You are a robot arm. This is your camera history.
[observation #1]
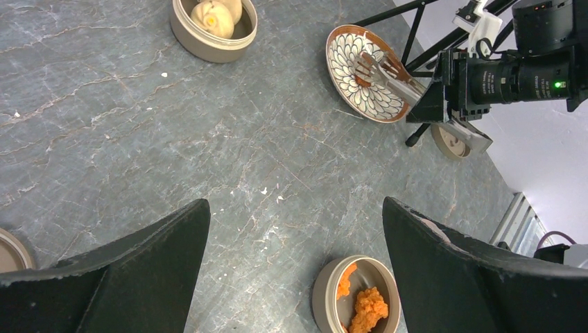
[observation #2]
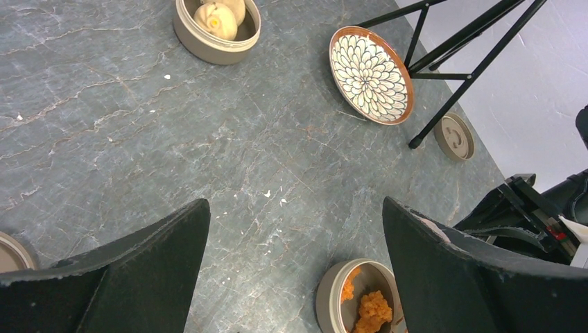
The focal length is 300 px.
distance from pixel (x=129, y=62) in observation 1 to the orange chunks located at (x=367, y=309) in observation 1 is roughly 44.5 cm
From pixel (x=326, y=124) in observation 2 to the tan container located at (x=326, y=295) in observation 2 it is 26.6 cm.
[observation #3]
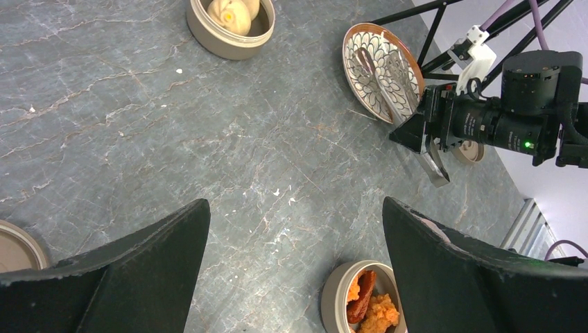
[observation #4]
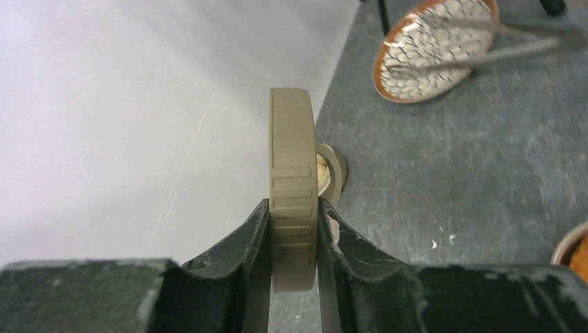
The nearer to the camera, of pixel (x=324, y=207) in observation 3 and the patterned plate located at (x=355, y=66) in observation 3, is pixel (x=324, y=207) in observation 3.
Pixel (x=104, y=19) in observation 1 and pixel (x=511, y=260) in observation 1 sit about 47.4 cm from each other.
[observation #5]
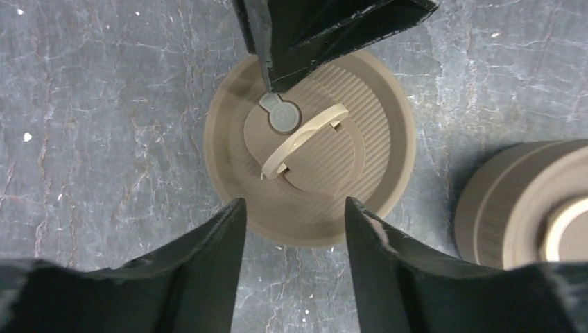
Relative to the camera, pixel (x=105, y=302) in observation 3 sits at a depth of 6.8 cm.
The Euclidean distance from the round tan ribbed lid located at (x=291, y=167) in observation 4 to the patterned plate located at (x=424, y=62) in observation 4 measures 47.8 cm.
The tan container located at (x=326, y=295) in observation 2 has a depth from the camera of 37.3 cm.
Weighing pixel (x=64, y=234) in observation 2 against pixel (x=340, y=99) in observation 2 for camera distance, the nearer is pixel (x=64, y=234) in observation 2.
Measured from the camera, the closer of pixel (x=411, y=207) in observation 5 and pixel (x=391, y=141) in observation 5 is pixel (x=391, y=141) in observation 5.
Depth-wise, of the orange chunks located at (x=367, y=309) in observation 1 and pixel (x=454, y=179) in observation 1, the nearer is the orange chunks located at (x=367, y=309) in observation 1.
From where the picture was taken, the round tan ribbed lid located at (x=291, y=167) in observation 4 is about 12.2 cm away.
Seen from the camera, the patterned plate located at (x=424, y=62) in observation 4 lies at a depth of 50.9 cm.
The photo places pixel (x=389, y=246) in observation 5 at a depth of 8.6 cm.
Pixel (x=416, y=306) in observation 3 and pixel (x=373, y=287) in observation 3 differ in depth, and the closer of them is pixel (x=416, y=306) in observation 3.
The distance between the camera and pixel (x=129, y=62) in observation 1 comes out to 37.5 cm.
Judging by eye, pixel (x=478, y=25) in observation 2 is 50.2 cm from the camera.
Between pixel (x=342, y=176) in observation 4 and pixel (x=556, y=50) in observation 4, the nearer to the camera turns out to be pixel (x=556, y=50) in observation 4.
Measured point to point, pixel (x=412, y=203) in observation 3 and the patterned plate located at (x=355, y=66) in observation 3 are 27.3 cm apart.
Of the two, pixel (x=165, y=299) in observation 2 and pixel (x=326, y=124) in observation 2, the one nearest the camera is pixel (x=165, y=299) in observation 2.
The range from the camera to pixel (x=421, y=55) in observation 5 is 21.3 cm.
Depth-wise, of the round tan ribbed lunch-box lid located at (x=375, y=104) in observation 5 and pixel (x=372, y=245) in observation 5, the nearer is pixel (x=372, y=245) in observation 5.
